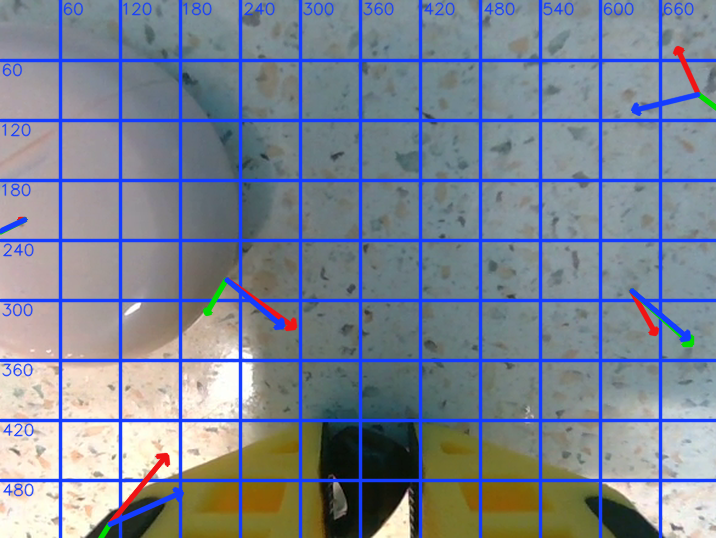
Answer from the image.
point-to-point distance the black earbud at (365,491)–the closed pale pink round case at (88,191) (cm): 7
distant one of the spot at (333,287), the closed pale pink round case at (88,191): spot at (333,287)
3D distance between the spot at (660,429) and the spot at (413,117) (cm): 7
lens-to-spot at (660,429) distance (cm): 9
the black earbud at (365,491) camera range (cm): 8
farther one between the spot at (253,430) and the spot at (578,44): spot at (253,430)
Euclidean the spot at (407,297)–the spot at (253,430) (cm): 4
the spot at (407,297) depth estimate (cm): 8
